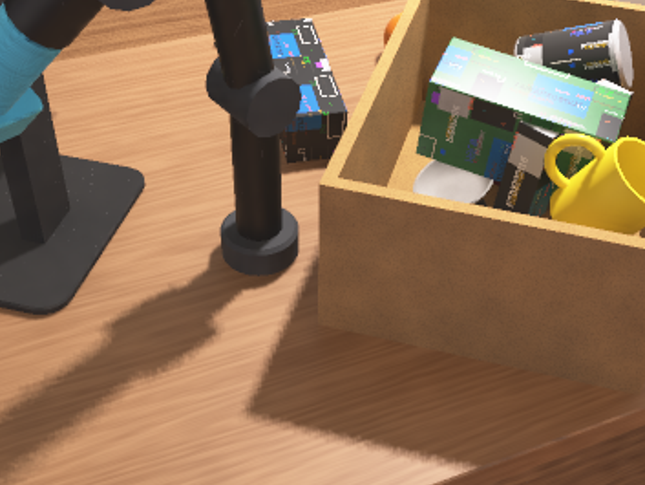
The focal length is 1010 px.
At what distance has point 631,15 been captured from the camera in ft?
3.496

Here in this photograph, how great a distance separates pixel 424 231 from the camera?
2.746 feet

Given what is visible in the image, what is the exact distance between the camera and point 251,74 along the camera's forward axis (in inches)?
33.53

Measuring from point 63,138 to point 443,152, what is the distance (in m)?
0.466

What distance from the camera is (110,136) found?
1166 millimetres

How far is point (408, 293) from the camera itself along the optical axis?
891 millimetres

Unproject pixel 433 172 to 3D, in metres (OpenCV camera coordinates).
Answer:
(0.120, -0.075, 1.070)

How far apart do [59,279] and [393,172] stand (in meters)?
0.372

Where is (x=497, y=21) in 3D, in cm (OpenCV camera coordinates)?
(19.9, -25.0, 111.9)

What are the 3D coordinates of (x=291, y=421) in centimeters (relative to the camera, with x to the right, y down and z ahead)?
(-2.5, 15.2, 87.0)

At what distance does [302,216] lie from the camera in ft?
3.494

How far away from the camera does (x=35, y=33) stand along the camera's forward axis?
0.596 meters

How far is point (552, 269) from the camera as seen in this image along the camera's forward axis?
0.823m

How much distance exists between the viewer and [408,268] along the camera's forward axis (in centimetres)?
87.0

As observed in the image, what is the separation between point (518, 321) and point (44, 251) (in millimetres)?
466
